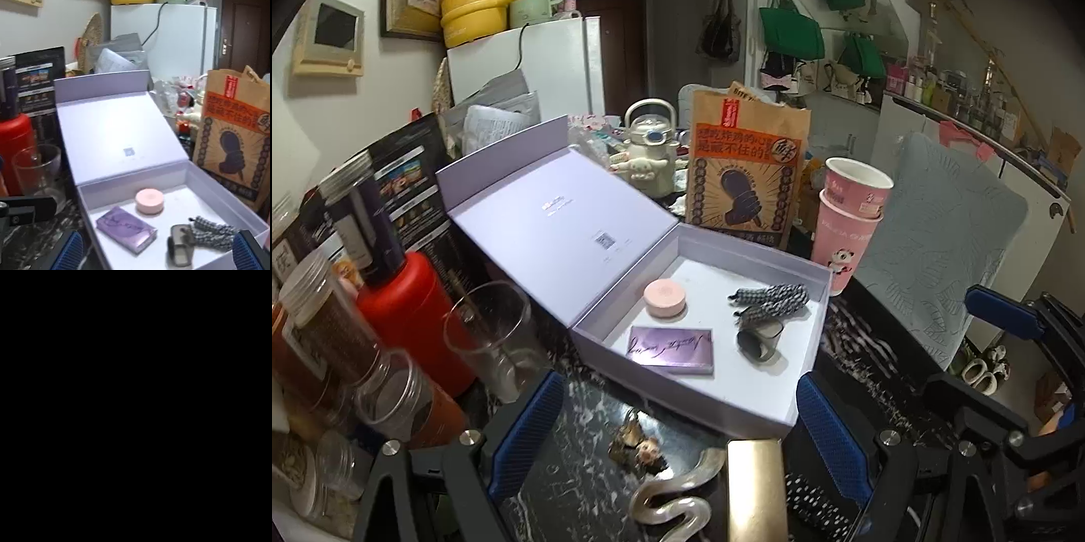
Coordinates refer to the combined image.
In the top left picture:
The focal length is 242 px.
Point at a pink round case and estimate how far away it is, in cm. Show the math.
Pixel: (150, 201)
Opposite edges: (135, 201), (164, 201)
Span in the image = 164 - 135 = 29 px
Physical span ≈ 4.9 cm
Distance from the camera = focal length * physical span / span in the image = 242 * 4.9 / 29 = 40.9 cm
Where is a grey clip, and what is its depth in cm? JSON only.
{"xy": [181, 250], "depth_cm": 30.4}
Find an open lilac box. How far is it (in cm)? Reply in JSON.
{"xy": [245, 213], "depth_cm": 35.7}
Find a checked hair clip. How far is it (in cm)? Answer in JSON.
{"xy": [212, 232], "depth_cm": 36.8}
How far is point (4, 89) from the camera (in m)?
0.357
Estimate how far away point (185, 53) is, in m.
1.050
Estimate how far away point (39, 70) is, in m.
0.457
